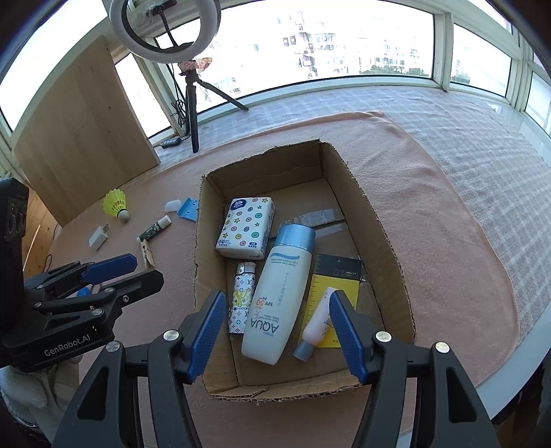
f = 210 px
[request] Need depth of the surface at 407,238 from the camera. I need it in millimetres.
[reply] 223
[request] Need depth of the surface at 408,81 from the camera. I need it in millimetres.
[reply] 450
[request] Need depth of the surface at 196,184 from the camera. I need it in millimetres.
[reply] 360
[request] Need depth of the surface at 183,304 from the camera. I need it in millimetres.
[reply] 243
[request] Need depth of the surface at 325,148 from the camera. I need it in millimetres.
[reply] 248
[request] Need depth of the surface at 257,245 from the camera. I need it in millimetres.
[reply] 222
